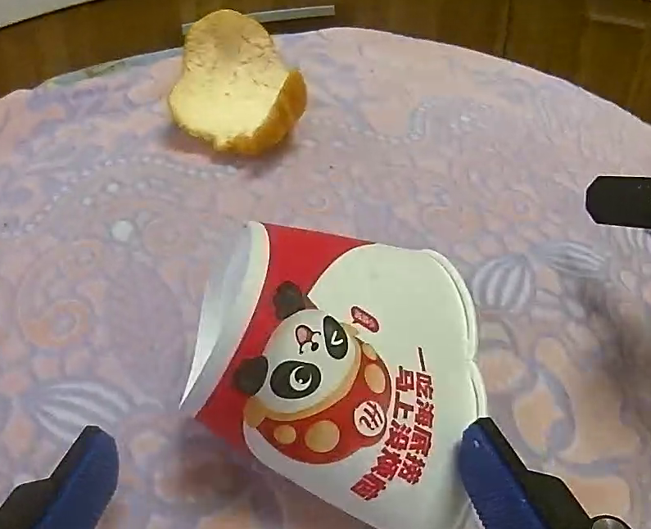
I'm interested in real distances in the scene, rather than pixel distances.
The distance of the point at <318, 152> from the point at <538, 457> is about 6.9 in.
In this image, the depth of the point at <539, 221> is roughly 8.6 in.
Taking depth into account, the point at <106, 334> and the point at <342, 250> are 3.6 in apart.
The point at <373, 501> is at a depth of 4.2 in.
Subtracting the depth of the point at <301, 470> from that of the point at <318, 152> gives 5.7 in.
Looking through the camera, the point at <538, 457> is about 5.3 in away.
The distance from the camera to the point at <342, 250> is 5.0 in.
The point at <106, 334> has a depth from the camera of 6.4 in.
